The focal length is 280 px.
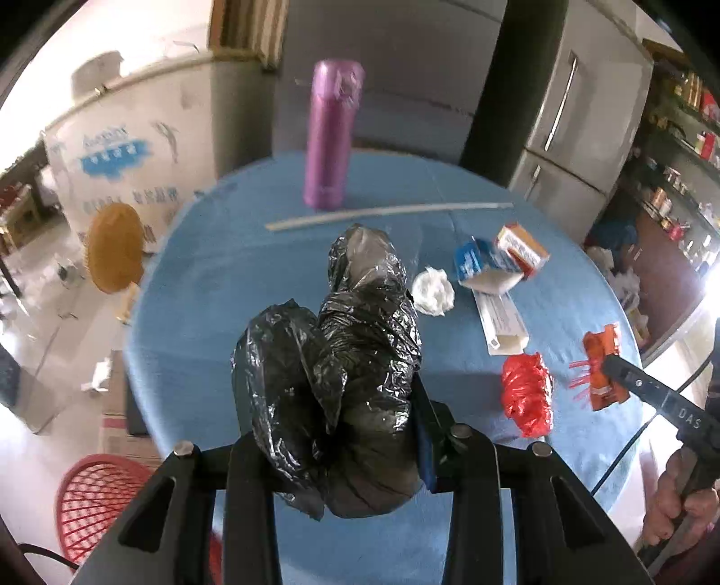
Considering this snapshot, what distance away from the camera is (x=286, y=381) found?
0.065 metres

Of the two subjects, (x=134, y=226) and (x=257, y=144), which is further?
(x=257, y=144)

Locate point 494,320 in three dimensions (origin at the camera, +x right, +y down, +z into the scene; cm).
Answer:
(14.5, 1.2, 27.4)

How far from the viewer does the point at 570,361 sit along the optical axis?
0.919 ft

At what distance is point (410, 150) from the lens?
710mm

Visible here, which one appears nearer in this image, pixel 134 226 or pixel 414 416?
pixel 414 416

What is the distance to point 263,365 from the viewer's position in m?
0.065

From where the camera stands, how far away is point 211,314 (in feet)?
0.796

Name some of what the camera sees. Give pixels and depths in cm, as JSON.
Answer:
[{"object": "crumpled black bag", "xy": [332, 386], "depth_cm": 7.2}, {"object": "bottle", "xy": [330, 134], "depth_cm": 30.9}, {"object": "worktop", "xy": [215, 251], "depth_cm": 29.9}, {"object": "long strip", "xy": [387, 213], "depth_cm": 41.1}, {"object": "wad", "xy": [433, 290], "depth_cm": 26.8}]

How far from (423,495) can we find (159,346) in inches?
10.27

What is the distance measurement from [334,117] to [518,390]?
0.370 metres

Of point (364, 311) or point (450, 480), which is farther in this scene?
point (364, 311)

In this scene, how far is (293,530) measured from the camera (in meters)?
0.141

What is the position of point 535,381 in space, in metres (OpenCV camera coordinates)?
(0.159, 0.066, 0.209)

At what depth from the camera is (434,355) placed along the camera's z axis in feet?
0.838

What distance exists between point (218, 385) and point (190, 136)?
909mm

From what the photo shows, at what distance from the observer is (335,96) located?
264 millimetres

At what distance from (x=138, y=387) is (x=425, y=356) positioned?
27.3 cm
